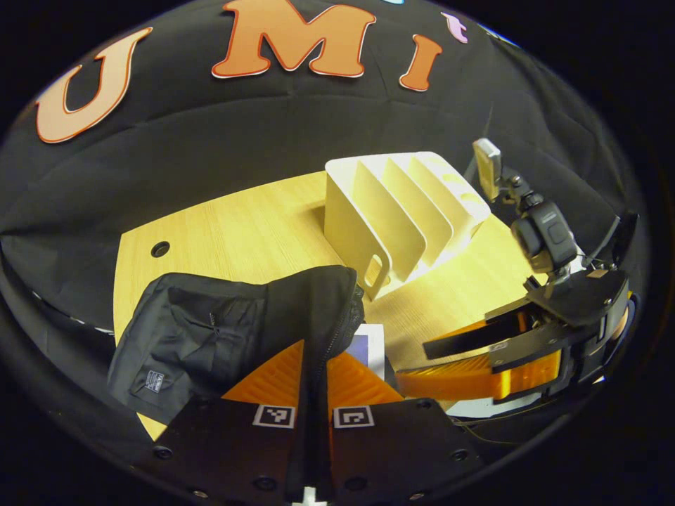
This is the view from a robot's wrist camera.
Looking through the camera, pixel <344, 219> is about 416 mm away.
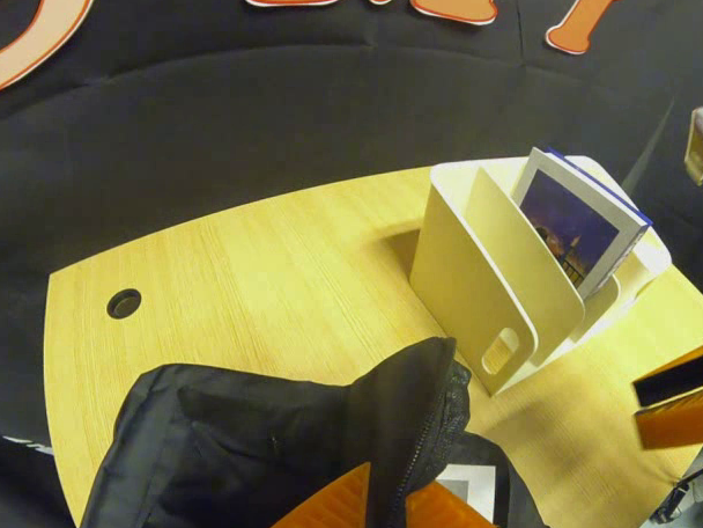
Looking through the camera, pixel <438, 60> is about 492 mm away.
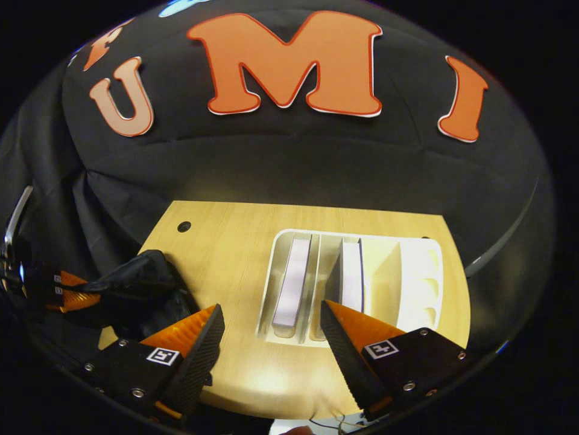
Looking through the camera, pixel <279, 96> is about 316 mm away.
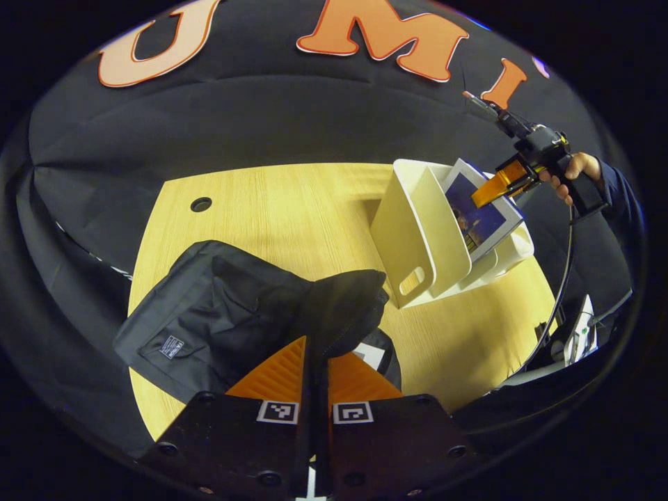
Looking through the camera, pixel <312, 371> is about 94 mm away.
